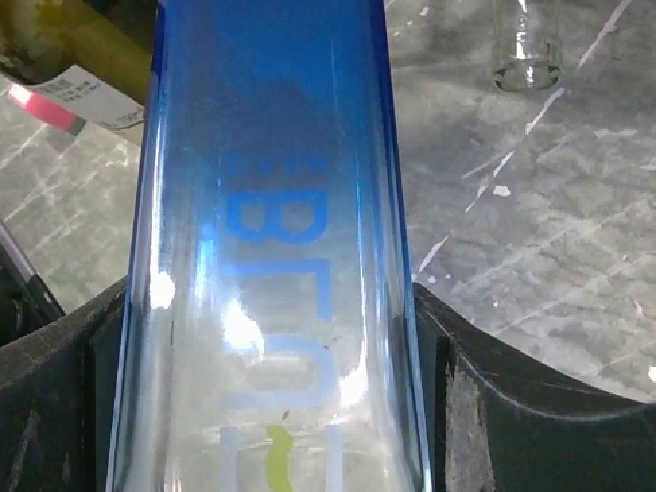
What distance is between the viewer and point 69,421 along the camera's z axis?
94 millimetres

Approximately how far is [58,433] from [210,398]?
0.028 meters

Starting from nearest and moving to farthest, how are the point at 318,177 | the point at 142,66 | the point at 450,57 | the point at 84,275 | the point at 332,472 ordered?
the point at 332,472
the point at 318,177
the point at 142,66
the point at 450,57
the point at 84,275

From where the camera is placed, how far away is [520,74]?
0.266 meters

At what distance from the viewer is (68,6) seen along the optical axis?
214mm

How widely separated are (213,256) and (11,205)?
18.27 inches

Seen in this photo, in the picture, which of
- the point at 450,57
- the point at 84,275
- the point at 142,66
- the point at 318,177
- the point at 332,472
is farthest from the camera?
the point at 84,275

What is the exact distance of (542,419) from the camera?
0.063 m

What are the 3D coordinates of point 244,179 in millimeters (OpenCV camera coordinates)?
(-18, -14, 126)

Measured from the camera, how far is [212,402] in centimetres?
10.9

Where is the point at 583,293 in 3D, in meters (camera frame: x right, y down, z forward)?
(0.123, 0.022, 0.287)

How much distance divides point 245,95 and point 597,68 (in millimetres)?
243

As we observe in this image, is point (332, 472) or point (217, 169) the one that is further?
point (217, 169)

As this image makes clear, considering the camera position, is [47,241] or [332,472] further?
[47,241]

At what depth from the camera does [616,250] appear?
0.285 meters

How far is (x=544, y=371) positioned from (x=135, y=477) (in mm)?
72

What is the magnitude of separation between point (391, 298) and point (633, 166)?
0.225 m

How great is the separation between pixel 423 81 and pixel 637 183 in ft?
0.432

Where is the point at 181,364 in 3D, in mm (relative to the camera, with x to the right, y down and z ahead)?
(-28, 22, 111)

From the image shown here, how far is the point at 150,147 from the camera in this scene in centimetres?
12.9

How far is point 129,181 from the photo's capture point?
442 mm

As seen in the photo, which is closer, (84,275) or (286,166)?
(286,166)

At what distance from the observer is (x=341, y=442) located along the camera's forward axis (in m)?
0.108
